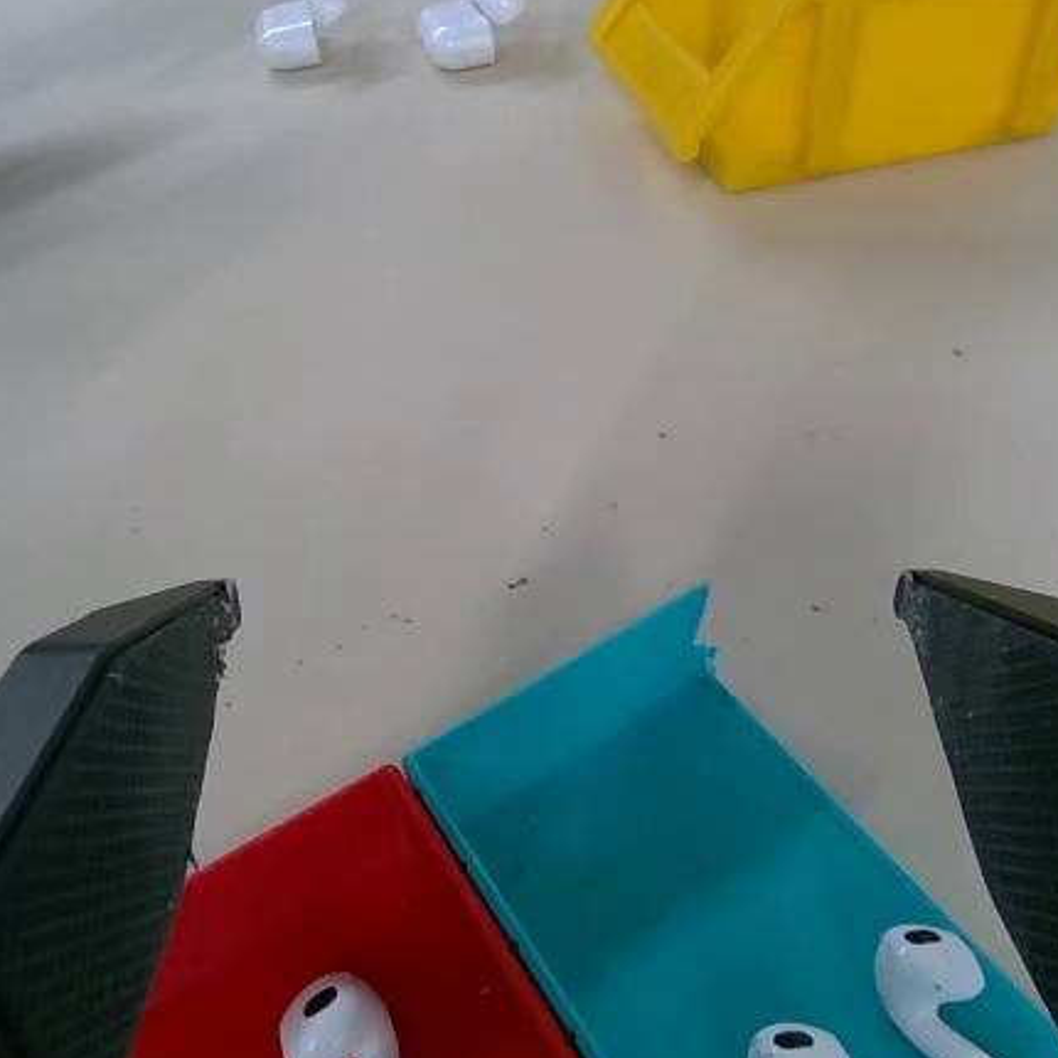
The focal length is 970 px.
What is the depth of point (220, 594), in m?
0.10
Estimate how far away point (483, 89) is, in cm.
45.1
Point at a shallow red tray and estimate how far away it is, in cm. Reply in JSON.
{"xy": [355, 889], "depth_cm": 18.2}
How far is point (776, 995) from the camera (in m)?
0.17
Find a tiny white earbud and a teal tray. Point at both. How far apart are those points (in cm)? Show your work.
Tiny white earbud: at (333, 1024), depth ≈ 15.7 cm
Teal tray: at (690, 894), depth ≈ 17.8 cm
Difference in the image plane ≈ 6.3 cm
Depth difference = 17.8 - 15.7 = 2.1 cm
Straight-line distance = √(difference in the image plane² + depth difference²) = √(6.3² + 2.1²) = 6.6 cm
